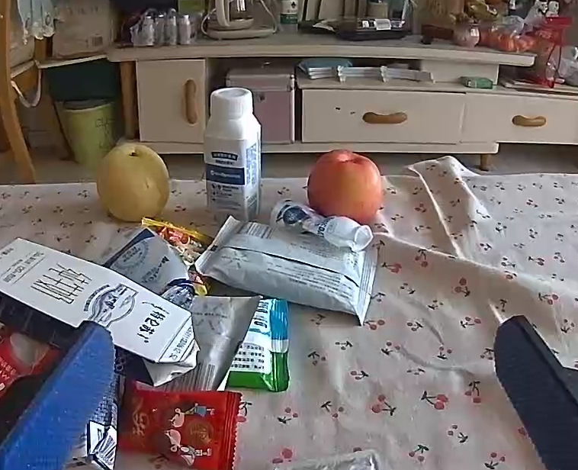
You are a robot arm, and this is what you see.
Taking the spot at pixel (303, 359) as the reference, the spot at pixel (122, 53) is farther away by 41.9 inches.
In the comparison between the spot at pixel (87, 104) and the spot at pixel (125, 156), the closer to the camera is the spot at pixel (125, 156).
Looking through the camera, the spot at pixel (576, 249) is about 16.8 inches away.
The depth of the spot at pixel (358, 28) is 55.7 inches.
